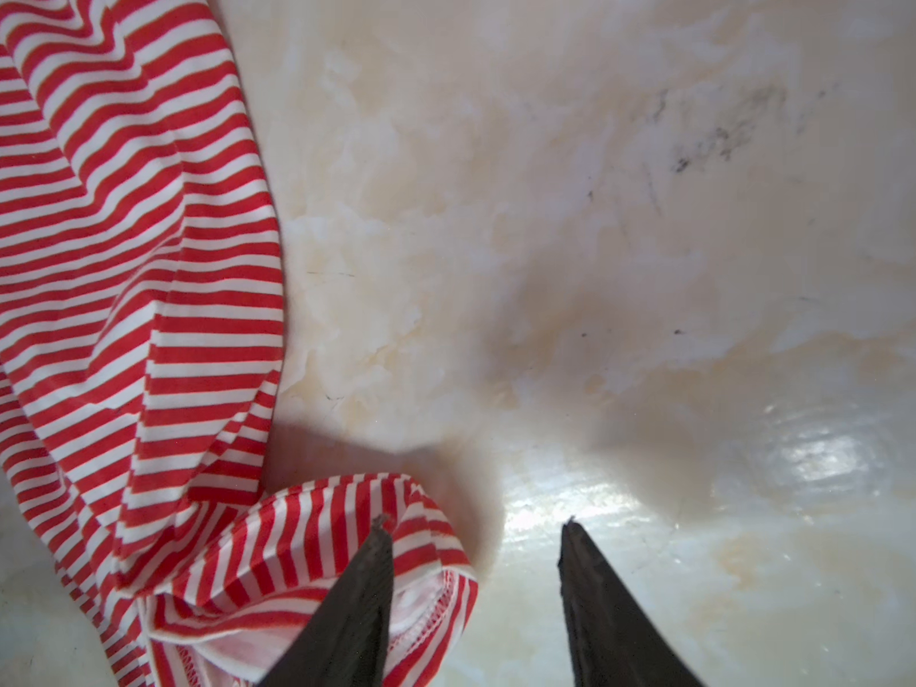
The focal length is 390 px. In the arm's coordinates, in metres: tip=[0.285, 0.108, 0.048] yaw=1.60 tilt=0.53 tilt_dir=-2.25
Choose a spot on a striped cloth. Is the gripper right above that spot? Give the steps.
Striped cloth: pixel (91, 337)
Where the gripper would land: (516, 475)
Gap right in the image ≈ -0.186 m
Gap up in the image ≈ 0.035 m
Image right, in the arm's axes = (cos(yaw), sin(yaw)) = (cos(1.60), sin(1.60)) = (-0.029, 1.000)
Image up, in the arm's axes = (-sin(yaw), cos(yaw)) = (-1.000, -0.029)
Move = gap right × image right + gap up × image up = -0.186 × (-0.029, 1.000) + 0.035 × (-1.000, -0.029) = (-0.030, -0.187) m
Target = tip + move = (0.285, 0.108) + (-0.030, -0.187) = (0.255, -0.079) m
Distance to move = √((-0.030)² + (-0.187)²) = 0.189 m
Lined up (within 0.02 m)? 0.189 ≥ 0.02, so no
